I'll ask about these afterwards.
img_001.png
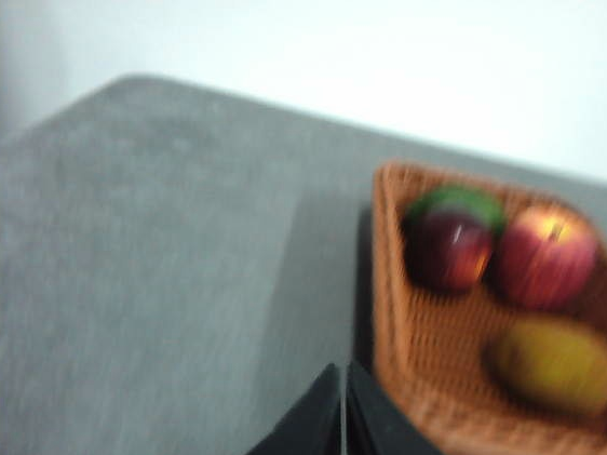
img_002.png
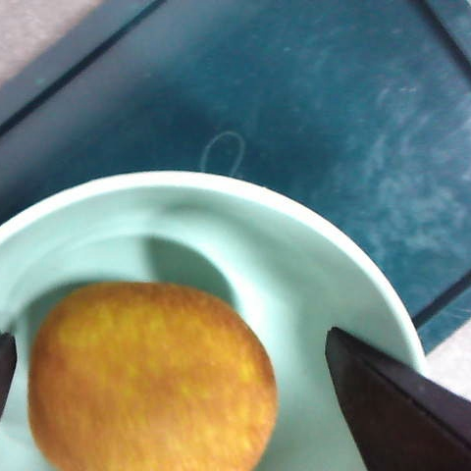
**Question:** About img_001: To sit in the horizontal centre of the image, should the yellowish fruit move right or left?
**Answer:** Left

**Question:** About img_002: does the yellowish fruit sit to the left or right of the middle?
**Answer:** Left

